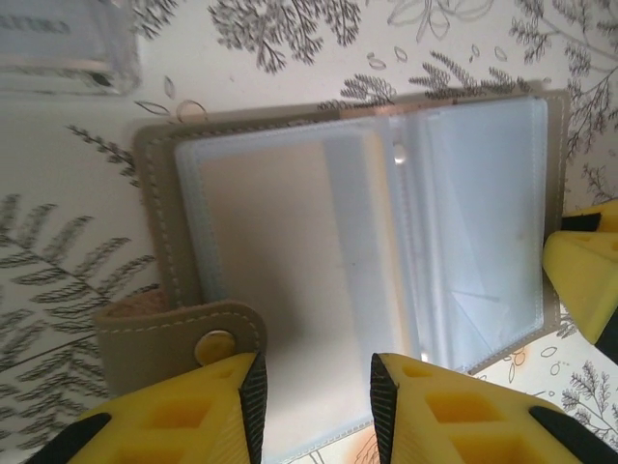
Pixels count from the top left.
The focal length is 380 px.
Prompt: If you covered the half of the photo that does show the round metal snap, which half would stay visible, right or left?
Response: right

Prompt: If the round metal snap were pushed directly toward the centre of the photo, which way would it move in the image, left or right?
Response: right

